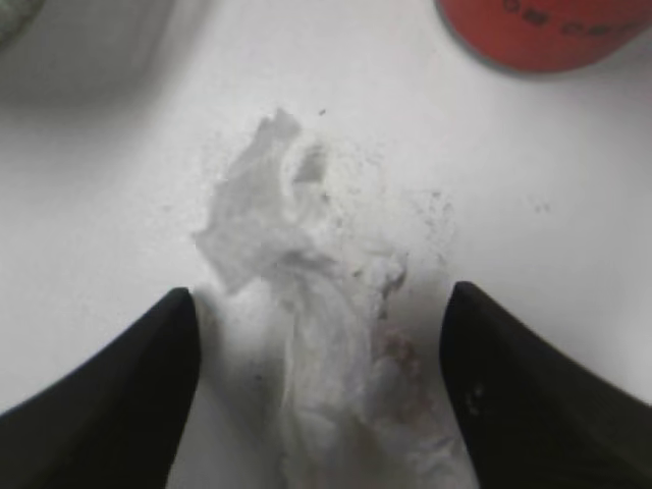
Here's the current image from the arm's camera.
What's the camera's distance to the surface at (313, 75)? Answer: Roughly 13 cm.
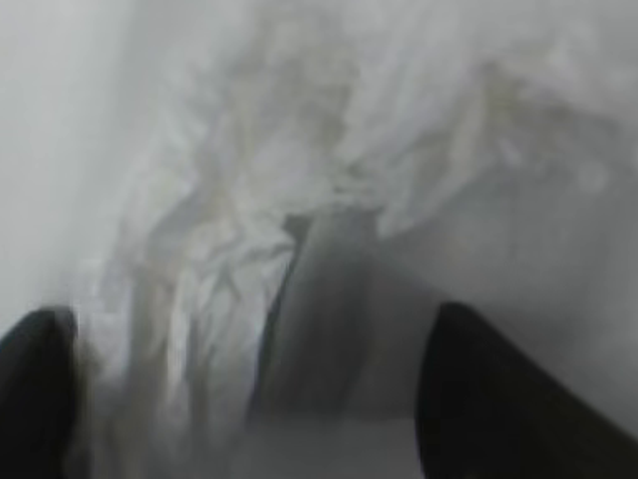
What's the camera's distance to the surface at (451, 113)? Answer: Roughly 10 cm.
